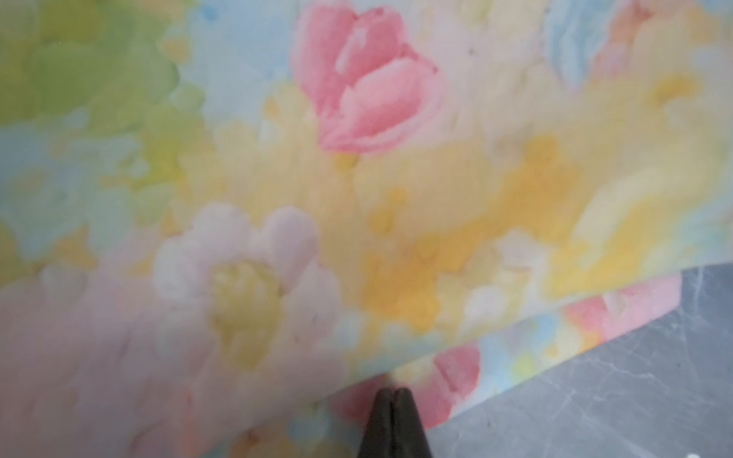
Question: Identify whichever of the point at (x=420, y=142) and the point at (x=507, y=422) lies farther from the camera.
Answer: The point at (x=507, y=422).

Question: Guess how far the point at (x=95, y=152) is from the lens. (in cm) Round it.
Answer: ~8 centimetres.

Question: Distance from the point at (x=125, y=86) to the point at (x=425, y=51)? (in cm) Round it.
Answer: ~7 centimetres.

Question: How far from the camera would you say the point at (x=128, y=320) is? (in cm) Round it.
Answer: ~8 centimetres.

